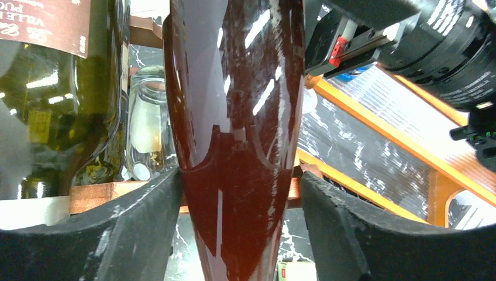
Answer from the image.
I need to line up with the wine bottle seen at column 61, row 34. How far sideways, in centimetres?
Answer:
It's 7.9 centimetres to the left.
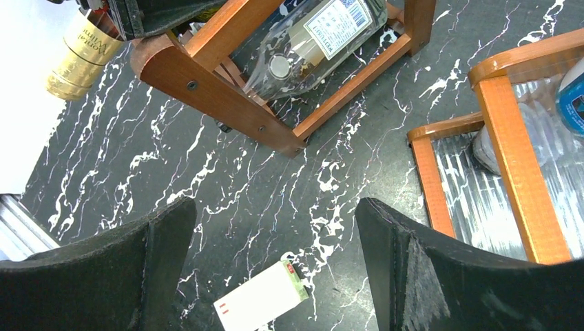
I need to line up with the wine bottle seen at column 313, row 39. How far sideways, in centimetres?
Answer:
It's 3.5 centimetres to the right.
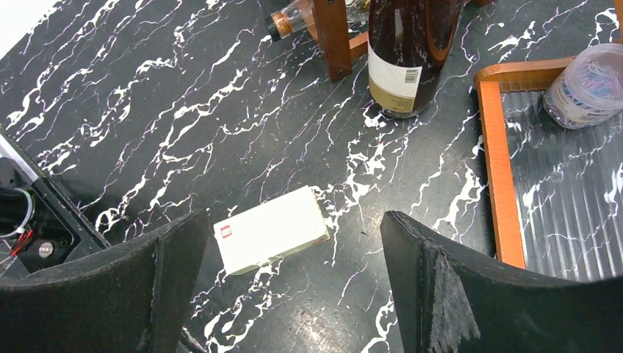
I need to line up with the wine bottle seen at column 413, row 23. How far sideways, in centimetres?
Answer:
It's 8.6 centimetres to the right.
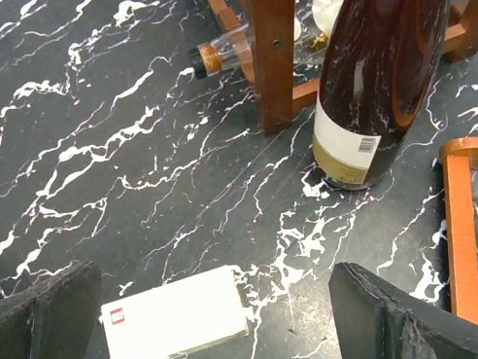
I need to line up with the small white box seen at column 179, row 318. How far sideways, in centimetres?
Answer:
It's 3.9 centimetres to the left.
